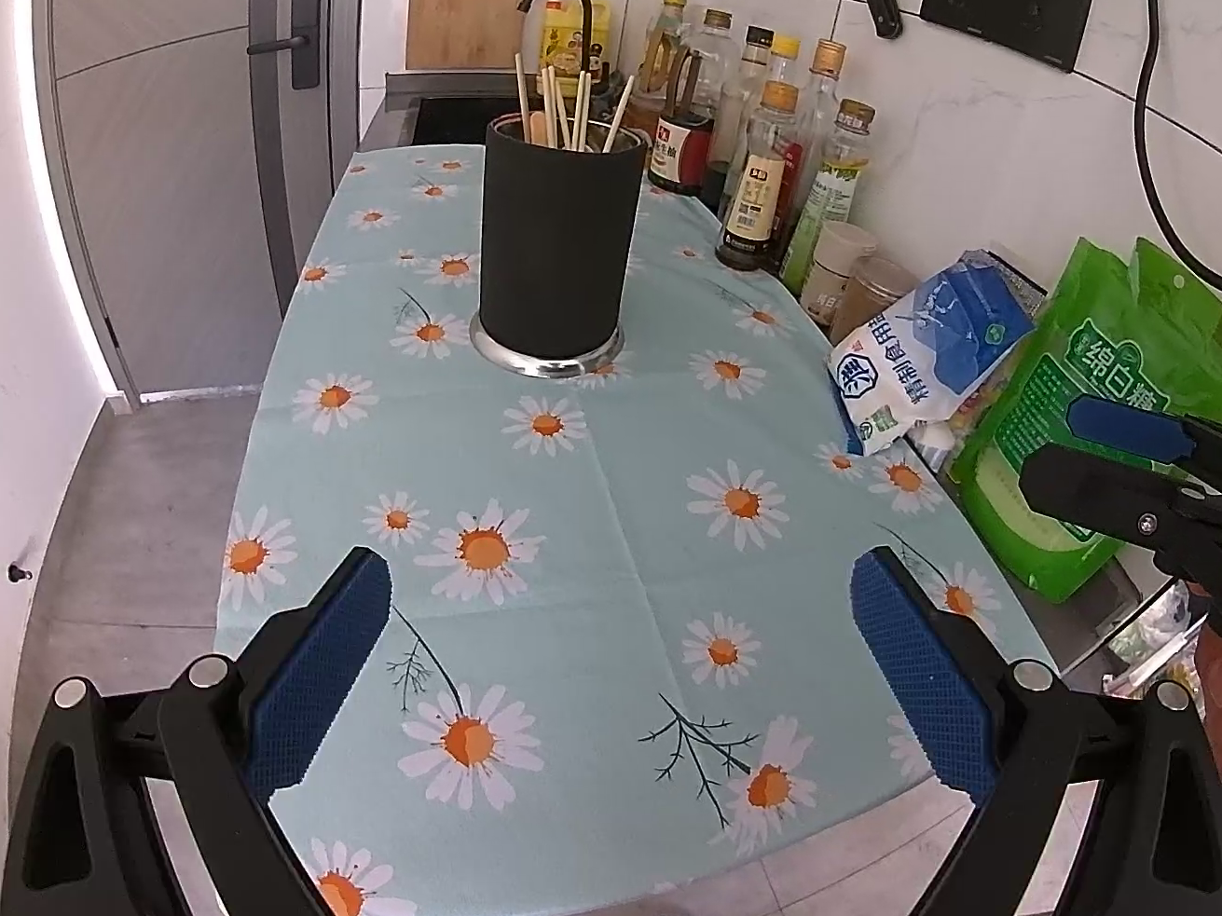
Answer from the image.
Is the black utensil holder at pixel (555, 257) to the right of the green sugar bag at pixel (1038, 412) or to the left of it, in the image?
Answer: left
As the image shows it, is the black utensil holder at pixel (555, 257) left or right of the blue salt bag at pixel (930, 350)?
Answer: left
Would you say the black utensil holder at pixel (555, 257) is wider than 6.4 cm? Reply YES or NO.
Answer: YES
In image coordinates, must the green sugar bag at pixel (1038, 412) move up or down to reach the black utensil holder at pixel (555, 257)?
Answer: up
